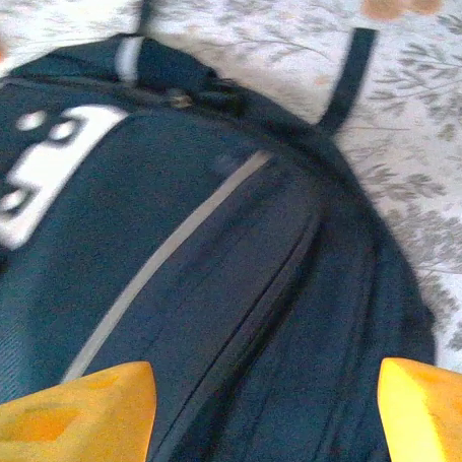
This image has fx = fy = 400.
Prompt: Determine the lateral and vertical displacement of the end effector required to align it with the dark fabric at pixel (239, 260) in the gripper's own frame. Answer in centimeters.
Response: Left: 1.1 centimeters, then down: 2.3 centimeters

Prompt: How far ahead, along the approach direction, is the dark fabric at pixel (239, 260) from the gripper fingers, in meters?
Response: Around 0.099 meters

